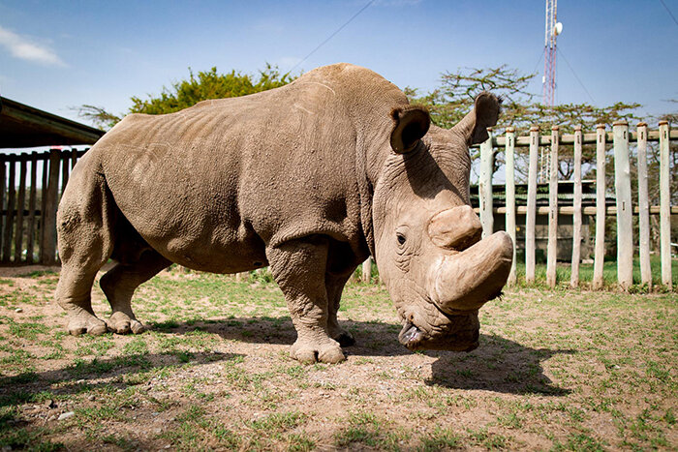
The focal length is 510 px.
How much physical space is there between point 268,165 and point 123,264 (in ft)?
9.20

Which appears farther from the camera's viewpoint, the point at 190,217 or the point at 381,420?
the point at 190,217

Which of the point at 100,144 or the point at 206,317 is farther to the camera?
the point at 206,317

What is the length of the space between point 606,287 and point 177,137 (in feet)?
24.8

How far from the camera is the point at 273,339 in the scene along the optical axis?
5.54m

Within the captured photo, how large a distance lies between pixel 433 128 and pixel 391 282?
1356 mm

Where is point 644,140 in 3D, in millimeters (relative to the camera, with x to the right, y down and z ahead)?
(5323, -1485, 8938)

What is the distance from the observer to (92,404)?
3.31m

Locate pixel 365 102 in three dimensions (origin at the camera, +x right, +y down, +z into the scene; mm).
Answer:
(232, -1078, 4461)

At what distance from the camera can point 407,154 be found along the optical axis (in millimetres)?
4020

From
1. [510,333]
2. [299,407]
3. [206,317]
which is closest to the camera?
[299,407]

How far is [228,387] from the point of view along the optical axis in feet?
12.2

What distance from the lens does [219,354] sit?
473cm

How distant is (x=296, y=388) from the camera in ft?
12.2

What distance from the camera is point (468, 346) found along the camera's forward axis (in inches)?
141

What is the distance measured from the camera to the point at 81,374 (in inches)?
159

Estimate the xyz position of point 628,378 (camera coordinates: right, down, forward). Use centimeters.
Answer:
(228, 120, 404)

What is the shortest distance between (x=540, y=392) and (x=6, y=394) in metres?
3.72

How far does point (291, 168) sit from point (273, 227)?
529 millimetres

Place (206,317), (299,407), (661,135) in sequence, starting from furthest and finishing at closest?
(661,135) > (206,317) > (299,407)

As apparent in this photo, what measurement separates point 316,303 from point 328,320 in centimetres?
77

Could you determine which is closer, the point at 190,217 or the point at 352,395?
the point at 352,395

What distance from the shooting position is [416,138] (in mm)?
3922
